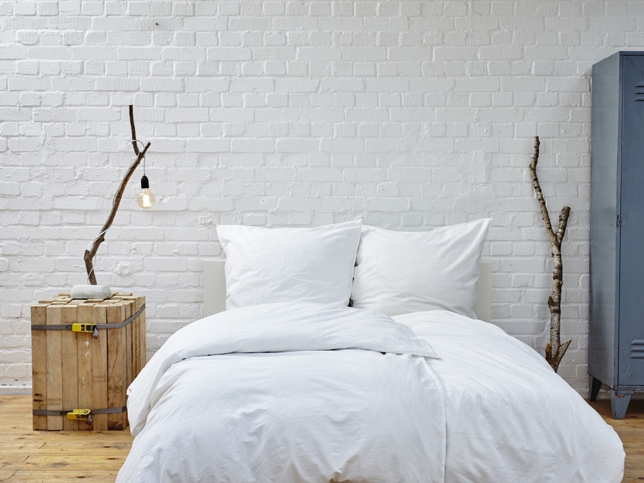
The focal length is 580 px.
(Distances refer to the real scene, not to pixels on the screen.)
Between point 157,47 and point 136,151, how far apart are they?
588 mm

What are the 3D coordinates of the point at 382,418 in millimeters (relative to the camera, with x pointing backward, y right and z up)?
(-1540, 160, -466)

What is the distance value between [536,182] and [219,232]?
1.69 meters

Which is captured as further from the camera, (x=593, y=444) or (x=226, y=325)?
(x=226, y=325)

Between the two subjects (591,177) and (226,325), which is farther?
(591,177)

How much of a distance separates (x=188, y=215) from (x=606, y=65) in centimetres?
228

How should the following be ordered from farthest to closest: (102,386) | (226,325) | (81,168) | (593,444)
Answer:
(81,168) > (102,386) > (226,325) > (593,444)

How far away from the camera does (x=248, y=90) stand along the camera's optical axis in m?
3.11

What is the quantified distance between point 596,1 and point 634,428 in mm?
2193

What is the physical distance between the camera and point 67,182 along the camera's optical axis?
10.2 ft

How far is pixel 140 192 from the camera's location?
10.2ft

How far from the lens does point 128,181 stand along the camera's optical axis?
3.04 m

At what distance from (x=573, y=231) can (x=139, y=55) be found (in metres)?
2.51

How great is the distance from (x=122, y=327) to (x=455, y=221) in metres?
1.79

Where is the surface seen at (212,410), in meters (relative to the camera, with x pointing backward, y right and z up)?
(-1.53, -0.29, -0.44)

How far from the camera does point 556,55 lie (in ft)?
10.3

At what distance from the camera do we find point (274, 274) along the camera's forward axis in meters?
2.66

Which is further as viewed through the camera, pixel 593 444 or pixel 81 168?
pixel 81 168

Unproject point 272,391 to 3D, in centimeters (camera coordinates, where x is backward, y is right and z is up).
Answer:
(-159, -13, -41)

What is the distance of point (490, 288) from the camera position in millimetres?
3060

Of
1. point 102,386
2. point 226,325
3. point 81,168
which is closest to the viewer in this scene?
point 226,325

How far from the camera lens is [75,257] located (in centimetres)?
313

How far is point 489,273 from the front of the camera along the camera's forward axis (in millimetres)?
3078
